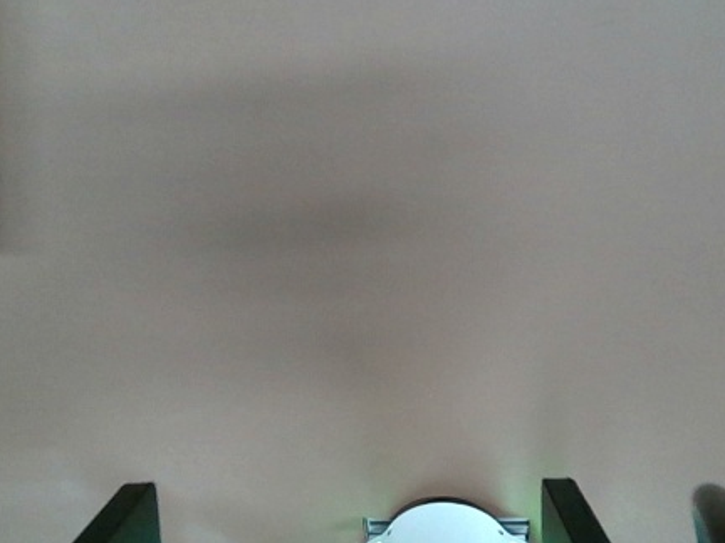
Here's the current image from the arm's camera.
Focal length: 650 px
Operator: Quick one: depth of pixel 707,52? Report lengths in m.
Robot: Roughly 0.494 m.
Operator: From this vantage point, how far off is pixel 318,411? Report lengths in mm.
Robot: Roughly 697 mm.
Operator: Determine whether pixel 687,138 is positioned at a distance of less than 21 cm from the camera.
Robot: Nope.
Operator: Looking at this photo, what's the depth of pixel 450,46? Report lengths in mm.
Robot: Roughly 520 mm.
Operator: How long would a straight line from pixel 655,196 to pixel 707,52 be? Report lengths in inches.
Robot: Roughly 4.9 in.
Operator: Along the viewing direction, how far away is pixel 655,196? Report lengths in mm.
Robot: Roughly 549 mm.
